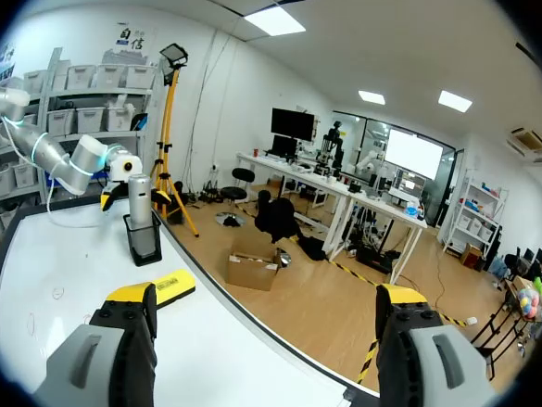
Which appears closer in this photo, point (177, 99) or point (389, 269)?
point (389, 269)

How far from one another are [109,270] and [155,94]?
7.741ft

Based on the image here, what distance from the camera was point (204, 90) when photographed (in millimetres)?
2333

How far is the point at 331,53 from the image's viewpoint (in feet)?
7.872

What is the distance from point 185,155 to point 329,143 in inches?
99.52

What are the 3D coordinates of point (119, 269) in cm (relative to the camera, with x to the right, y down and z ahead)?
(-33.5, 14.7, 31.8)

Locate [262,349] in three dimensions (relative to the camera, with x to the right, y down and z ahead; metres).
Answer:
(-0.012, 0.238, 0.255)

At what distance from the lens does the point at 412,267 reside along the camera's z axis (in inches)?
80.66

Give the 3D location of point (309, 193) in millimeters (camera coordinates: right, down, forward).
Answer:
(765, -200, 3793)

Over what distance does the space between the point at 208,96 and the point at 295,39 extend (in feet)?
5.374

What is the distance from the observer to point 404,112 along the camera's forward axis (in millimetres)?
3683

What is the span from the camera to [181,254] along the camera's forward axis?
1.430 feet

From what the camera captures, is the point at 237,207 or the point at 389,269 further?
the point at 237,207

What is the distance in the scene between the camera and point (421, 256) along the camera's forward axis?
7.876ft

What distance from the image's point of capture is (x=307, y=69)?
331.4 centimetres

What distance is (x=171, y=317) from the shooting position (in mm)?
267

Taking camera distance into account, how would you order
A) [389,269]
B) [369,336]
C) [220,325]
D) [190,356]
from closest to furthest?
[190,356] → [220,325] → [369,336] → [389,269]

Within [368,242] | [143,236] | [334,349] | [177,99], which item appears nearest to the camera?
[143,236]

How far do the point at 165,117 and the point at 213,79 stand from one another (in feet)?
3.779

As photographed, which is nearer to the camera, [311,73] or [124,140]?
[124,140]

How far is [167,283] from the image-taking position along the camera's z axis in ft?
1.008

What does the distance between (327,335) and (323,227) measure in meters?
1.444

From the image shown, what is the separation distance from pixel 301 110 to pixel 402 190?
324.4 cm
